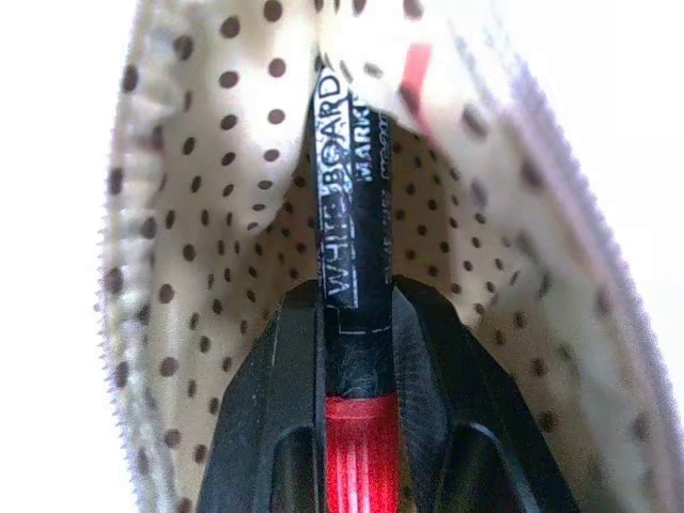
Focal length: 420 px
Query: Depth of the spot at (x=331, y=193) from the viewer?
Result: Depth: 8.4 centimeters.
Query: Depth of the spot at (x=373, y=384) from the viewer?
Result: Depth: 9.0 centimeters.
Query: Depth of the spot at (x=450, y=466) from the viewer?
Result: Depth: 6.1 centimeters.
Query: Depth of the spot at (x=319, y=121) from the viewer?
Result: Depth: 8.1 centimeters.
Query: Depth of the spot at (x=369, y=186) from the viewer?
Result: Depth: 8.3 centimeters.
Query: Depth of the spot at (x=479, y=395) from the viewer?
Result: Depth: 6.2 centimeters.
